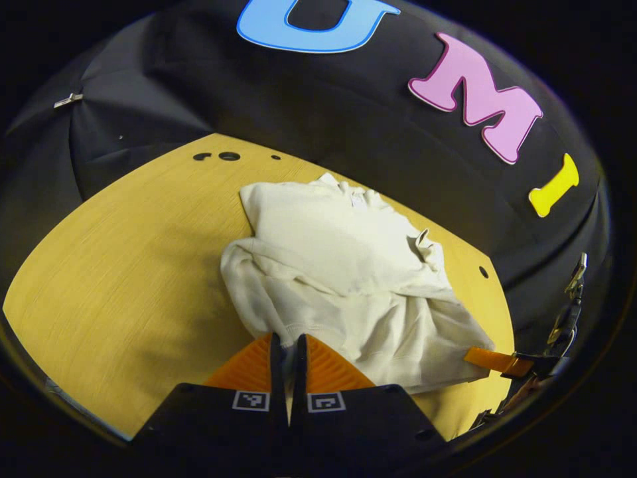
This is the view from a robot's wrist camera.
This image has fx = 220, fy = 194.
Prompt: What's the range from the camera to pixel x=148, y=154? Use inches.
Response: 16.7 inches

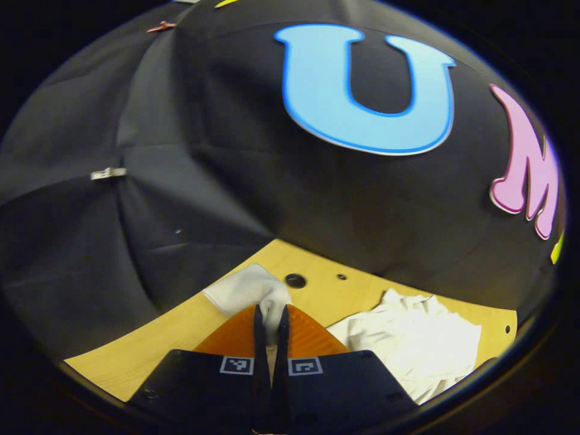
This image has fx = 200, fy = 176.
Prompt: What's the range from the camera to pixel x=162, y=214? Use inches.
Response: 19.0 inches

